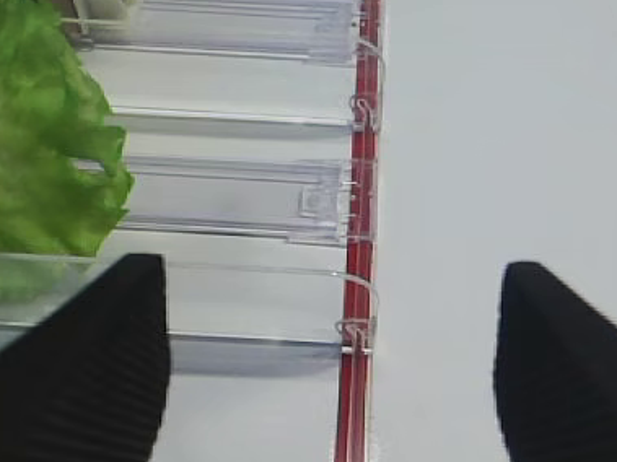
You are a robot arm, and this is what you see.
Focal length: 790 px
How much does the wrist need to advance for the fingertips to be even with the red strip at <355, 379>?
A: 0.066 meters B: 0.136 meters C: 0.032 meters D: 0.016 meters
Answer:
B
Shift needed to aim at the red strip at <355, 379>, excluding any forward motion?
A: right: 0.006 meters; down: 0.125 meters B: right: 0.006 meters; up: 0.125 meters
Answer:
A
